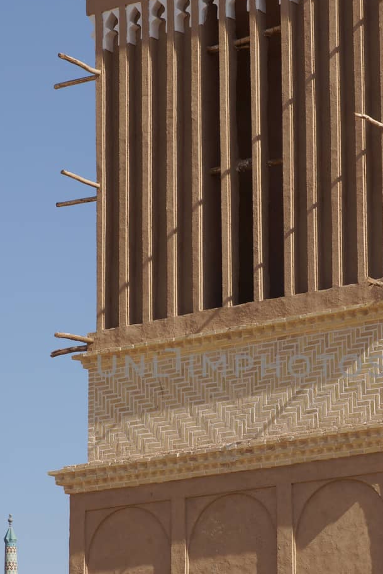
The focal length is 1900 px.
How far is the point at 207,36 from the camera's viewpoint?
18.3 meters

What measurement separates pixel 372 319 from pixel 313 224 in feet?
3.65

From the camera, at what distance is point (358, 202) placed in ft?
55.0

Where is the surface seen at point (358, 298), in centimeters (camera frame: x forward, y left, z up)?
(1657, -145, -10)

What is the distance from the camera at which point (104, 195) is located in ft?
61.4

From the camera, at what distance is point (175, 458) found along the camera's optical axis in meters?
17.3

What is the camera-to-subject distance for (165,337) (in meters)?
17.8

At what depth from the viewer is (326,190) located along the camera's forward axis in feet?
56.2

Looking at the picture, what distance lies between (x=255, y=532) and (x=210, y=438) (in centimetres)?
107

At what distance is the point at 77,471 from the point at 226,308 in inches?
85.5

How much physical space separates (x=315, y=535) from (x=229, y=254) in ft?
9.40

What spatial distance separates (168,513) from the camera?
17.3m

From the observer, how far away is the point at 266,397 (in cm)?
1699

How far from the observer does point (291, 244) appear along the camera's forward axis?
17.1m

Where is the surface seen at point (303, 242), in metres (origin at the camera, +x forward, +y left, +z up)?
(17.13, -1.01, 0.40)

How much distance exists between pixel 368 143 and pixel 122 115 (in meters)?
2.85

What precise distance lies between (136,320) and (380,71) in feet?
11.2

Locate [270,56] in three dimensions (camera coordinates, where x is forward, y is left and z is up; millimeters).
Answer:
(18685, -769, 2253)
